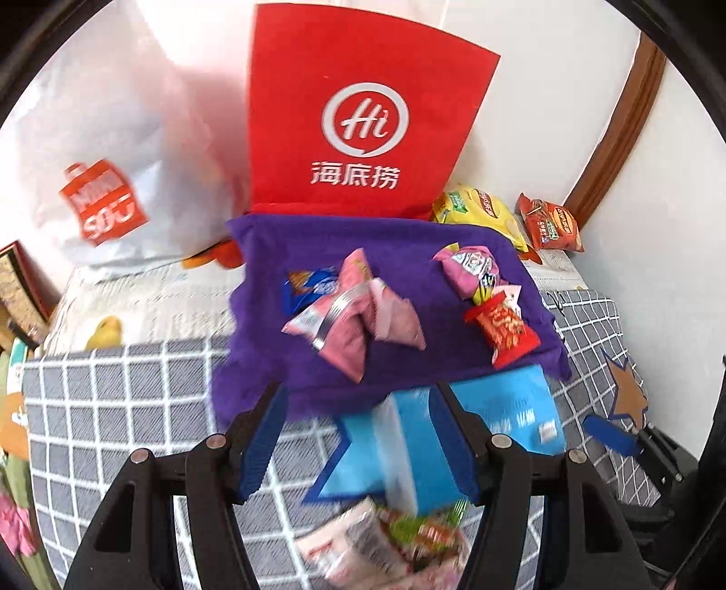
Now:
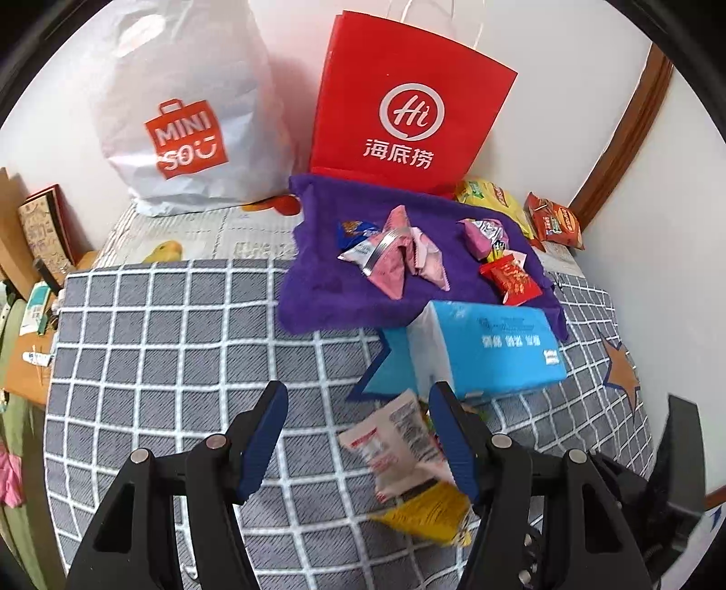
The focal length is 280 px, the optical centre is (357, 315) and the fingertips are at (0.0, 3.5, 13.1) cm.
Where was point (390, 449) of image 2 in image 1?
[347, 562]
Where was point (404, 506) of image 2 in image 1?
out of view
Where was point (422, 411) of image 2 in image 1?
[381, 524]
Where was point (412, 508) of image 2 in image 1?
out of view
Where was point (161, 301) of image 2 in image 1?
[106, 395]
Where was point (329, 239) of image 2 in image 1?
[272, 304]
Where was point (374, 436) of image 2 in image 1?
[330, 549]
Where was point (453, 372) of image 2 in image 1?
[416, 487]
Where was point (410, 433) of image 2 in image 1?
[368, 548]
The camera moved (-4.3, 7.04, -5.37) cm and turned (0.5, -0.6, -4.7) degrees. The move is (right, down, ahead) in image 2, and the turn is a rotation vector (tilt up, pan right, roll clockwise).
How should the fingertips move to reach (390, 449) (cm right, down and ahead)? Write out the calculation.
Same point in image 1: (347, 562)
Lens distortion: too large to triangulate
Estimated depth ~ 18.4 cm
Right of the camera ~ 2.3 cm
Down from the camera ~ 9.6 cm
Offset = (right, down, depth) - fingertips = (2.3, 9.6, 18.4) - (0.0, 3.5, 13.1) = (2.3, 6.1, 5.3) cm
Would closing now pinch that exact spot? no
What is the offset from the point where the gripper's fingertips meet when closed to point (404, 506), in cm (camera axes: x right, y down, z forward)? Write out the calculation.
Same point in image 1: out of view, so can't triangulate
Estimated depth ~ 16.2 cm
Right of the camera ~ 3.3 cm
Down from the camera ~ 13.5 cm
Offset = (right, down, depth) - fingertips = (3.3, 13.5, 16.2) - (0.0, 3.5, 13.1) = (3.3, 10.0, 3.1) cm
Would closing now pinch that exact spot? no
